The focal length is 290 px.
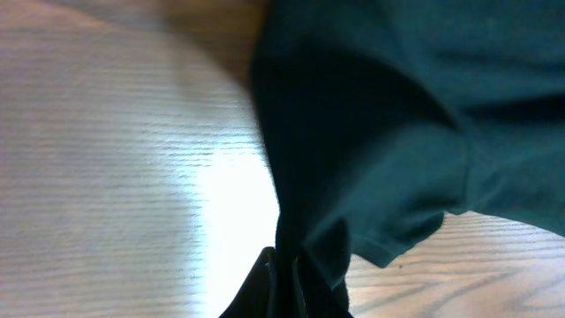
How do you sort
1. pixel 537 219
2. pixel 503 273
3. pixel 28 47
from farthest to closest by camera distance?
pixel 503 273 → pixel 537 219 → pixel 28 47

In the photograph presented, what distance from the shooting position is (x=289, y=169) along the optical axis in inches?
6.15

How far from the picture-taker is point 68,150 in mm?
136

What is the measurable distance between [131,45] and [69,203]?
0.291ft

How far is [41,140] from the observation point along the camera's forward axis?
0.132 meters

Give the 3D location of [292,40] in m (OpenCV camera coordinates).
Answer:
(0.004, -0.056, 0.135)

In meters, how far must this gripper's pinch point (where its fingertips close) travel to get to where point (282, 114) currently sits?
0.077

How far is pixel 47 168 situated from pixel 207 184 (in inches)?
3.01

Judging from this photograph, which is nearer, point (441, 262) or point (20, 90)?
point (20, 90)

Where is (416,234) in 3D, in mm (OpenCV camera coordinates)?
(91, 52, 198)

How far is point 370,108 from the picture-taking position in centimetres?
15.3

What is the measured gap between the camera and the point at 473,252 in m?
0.227

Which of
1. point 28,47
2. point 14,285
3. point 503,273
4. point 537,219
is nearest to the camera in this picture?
point 28,47

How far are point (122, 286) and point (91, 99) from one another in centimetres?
11.6

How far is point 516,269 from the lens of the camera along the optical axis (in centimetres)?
24.8

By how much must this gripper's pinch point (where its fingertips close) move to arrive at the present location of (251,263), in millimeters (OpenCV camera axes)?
(-21, 35, 93)

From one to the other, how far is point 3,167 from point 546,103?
0.300 m

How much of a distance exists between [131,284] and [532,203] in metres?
0.278

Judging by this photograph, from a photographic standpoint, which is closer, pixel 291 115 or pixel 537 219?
pixel 291 115

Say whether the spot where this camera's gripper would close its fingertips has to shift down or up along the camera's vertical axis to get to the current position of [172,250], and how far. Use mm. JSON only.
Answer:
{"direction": "down", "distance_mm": 21}

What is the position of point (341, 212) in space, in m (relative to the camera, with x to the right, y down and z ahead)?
(0.032, 0.030, 0.162)

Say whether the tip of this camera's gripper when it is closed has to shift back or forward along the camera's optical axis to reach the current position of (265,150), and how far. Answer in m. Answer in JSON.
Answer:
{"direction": "forward", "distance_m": 0.061}

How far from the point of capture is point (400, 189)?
0.173m

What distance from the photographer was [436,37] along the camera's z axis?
0.478 feet

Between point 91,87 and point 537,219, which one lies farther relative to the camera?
point 537,219

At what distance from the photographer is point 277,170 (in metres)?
0.159

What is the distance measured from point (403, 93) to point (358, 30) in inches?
1.69
